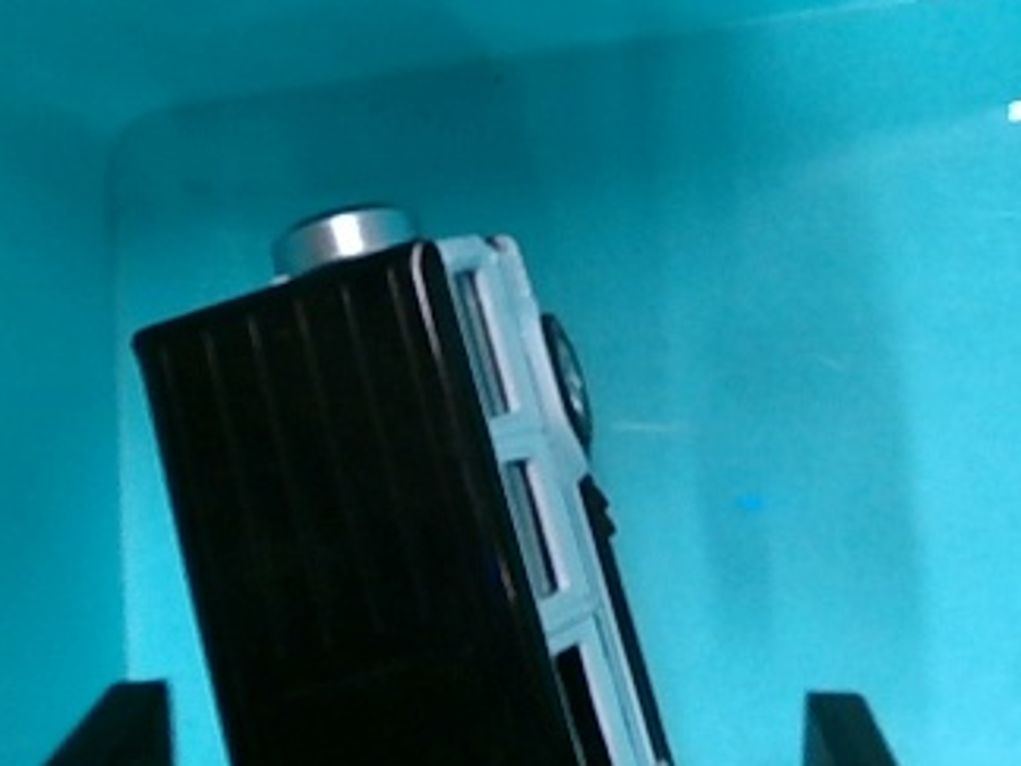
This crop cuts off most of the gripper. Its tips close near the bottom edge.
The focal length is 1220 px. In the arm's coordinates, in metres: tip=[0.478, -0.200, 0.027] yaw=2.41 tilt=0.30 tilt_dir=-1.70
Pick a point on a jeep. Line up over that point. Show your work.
Jeep: at (389, 565)
Going straight down, the gripper lands at: (497, 729)
Offset right in the picture ≈ -0.009 m
Offset up in the picture ≈ 0.023 m
Picture right, in the arm's axes = (cos(yaw), sin(yaw)) = (cos(2.41), sin(2.41)) = (-0.744, 0.668)
Picture up, in the arm's axes = (-sin(yaw), cos(yaw)) = (-0.668, -0.744)
Move = offset right · picture right + offset up · picture up = -0.009 · (-0.744, 0.668) + 0.023 · (-0.668, -0.744) = (-0.009, -0.023) m
Goal = tip + move = (0.478, -0.200) + (-0.009, -0.023) = (0.469, -0.223) m
Distance to move = √((-0.009)² + (-0.023)²) = 0.025 m
Lined up before moving (within 0.02 m)? 0.025 ≥ 0.02, so no
